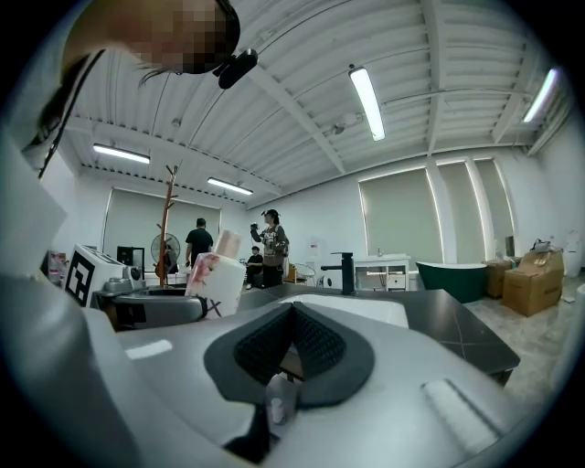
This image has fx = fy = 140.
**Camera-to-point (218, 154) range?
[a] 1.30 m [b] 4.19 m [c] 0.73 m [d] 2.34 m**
d

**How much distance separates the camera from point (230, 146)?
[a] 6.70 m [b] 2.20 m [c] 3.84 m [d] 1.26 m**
b

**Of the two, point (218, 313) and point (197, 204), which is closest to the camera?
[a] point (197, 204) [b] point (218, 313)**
b

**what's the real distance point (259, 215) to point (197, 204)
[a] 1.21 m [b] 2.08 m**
b

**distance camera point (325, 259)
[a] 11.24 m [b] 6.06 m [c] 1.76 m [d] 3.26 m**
d

